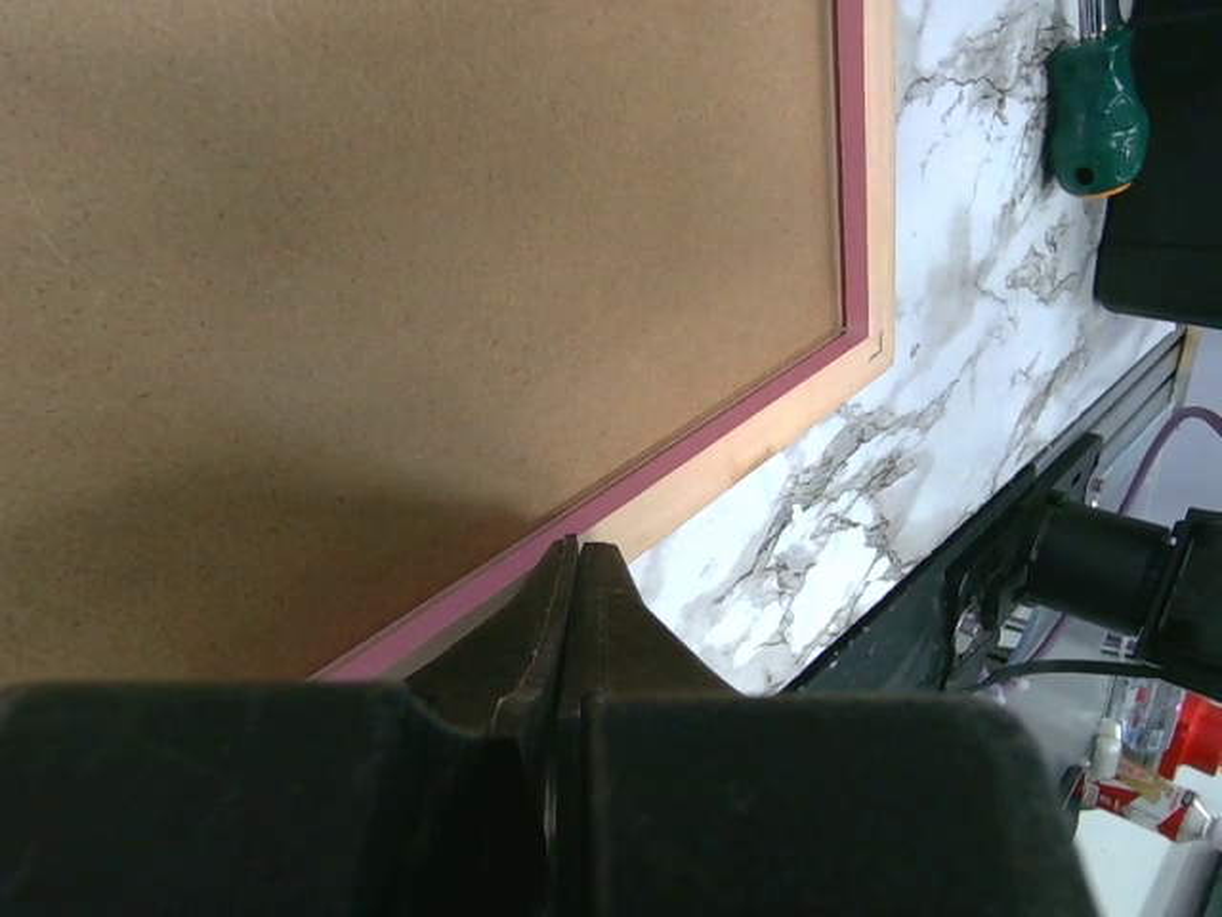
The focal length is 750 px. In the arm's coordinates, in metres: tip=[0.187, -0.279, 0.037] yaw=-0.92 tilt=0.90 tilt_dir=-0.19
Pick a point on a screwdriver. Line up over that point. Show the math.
Screwdriver: pixel (1096, 115)
Where the gripper would land: (541, 541)
Gap right in the image ~ 0.269 m
Gap up in the image ~ 0.103 m
Image right, in the arm's axes = (cos(yaw), sin(yaw)) = (cos(-0.92), sin(-0.92)) = (0.606, -0.796)
Image up, in the arm's axes = (-sin(yaw), cos(yaw)) = (0.796, 0.606)
Move = gap right * image right + gap up * image up = 0.269 * (0.606, -0.796) + 0.103 * (0.796, 0.606) = (0.245, -0.152) m
New position = tip + move = (0.187, -0.279) + (0.245, -0.152) = (0.432, -0.431) m
Length of the move = sqrt(0.245**2 + (-0.152)**2) = 0.288 m
Lined up before the move (within 0.02 m)? 0.288 >= 0.02, so no
